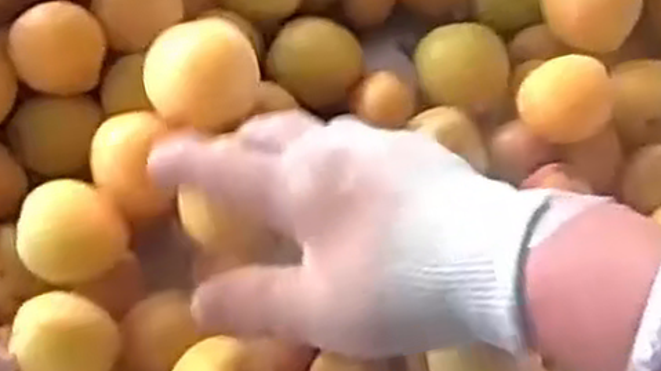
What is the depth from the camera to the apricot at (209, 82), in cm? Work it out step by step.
Edge pixels: (142, 75), (261, 75)
True span parallel to the image plane ~ 5.5 cm
Apparent span = 261 - 142 = 119 px
Focal length ~ 1010 px
Distance from the camera = focal length * true span / apparent span = 1010 * 5.5 / 119 = 46.7 cm
